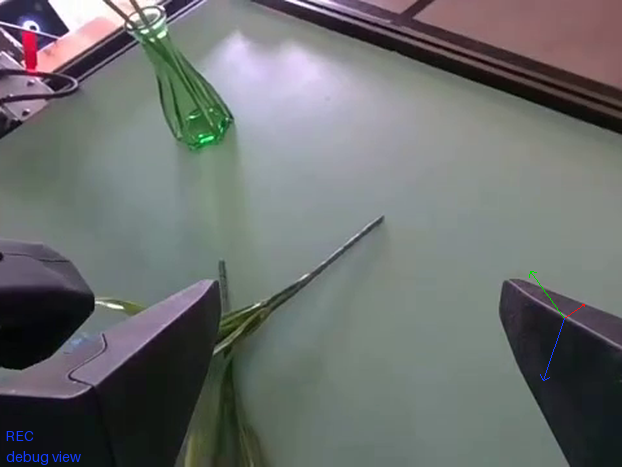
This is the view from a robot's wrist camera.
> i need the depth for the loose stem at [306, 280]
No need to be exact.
Somewhere near 0.34m.
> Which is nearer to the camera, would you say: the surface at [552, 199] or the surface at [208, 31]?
The surface at [552, 199] is the nearer one.
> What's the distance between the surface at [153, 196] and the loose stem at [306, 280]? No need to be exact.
Roughly 0.19m.
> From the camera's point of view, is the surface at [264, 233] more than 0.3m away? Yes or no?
yes
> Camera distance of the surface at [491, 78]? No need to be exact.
It's 0.40m away.
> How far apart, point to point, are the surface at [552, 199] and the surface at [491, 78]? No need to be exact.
Somewhere around 0.15m.
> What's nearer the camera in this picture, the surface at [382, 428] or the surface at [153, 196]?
The surface at [382, 428], it seems.
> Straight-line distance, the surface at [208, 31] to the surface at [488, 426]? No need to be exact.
Approximately 0.56m.
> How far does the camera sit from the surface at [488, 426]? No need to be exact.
Roughly 0.25m from the viewpoint.
